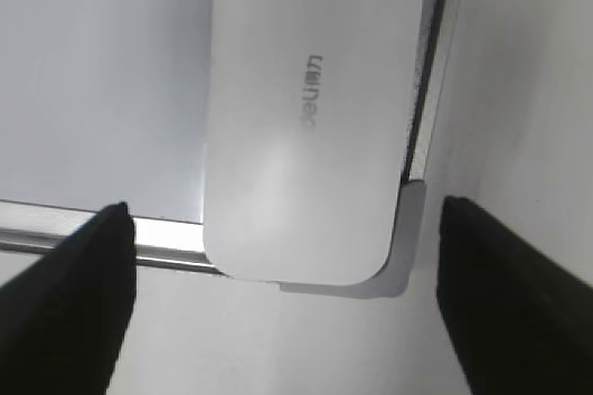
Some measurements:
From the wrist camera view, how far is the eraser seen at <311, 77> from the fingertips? 0.088 metres
